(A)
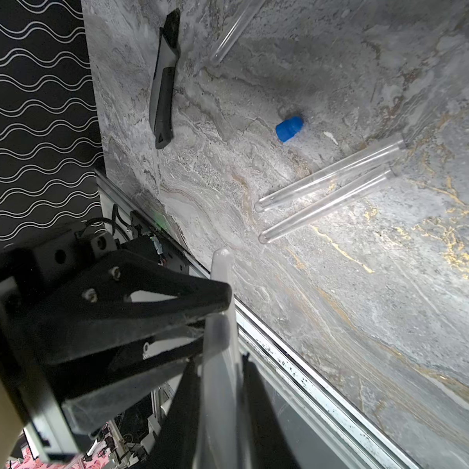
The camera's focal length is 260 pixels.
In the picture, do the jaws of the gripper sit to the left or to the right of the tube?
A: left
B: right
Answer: A
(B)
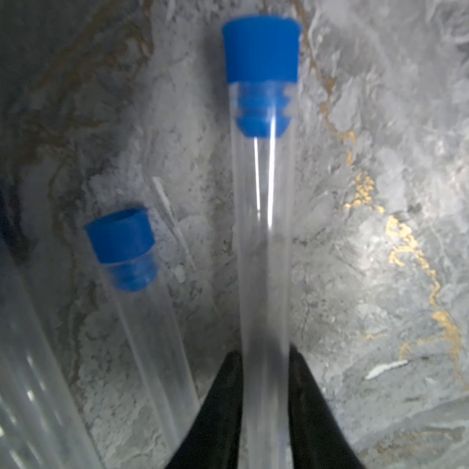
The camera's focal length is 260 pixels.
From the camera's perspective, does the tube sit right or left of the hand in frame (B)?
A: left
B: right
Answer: A
